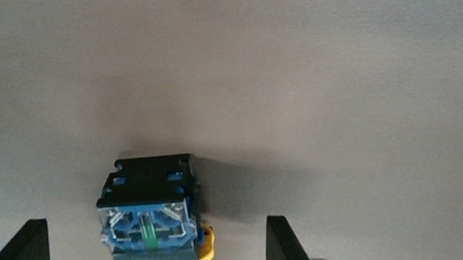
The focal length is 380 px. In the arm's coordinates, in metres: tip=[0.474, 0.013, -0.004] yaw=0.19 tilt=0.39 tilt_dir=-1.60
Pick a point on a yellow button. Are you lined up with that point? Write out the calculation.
Yellow button: at (151, 220)
Spot straight below the gripper: (159, 226)
Offset right in the picture ≈ 0.001 m
Offset up in the picture ≈ 0.024 m
Picture right, in the arm's axes = (cos(yaw), sin(yaw)) = (cos(0.19), sin(0.19)) = (0.982, 0.189)
Picture up, in the arm's axes = (-sin(yaw), cos(yaw)) = (-0.189, 0.982)
Move = offset right · picture right + offset up · picture up = 0.001 · (0.982, 0.189) + 0.024 · (-0.189, 0.982) = (-0.004, 0.024) m
Goal = tip + move = (0.474, 0.013) + (-0.004, 0.024) = (0.470, 0.037) m
Length of the move = √((-0.004)² + 0.024²) = 0.024 m
Lined up (within 0.02 m)? 0.024 ≥ 0.02, so no
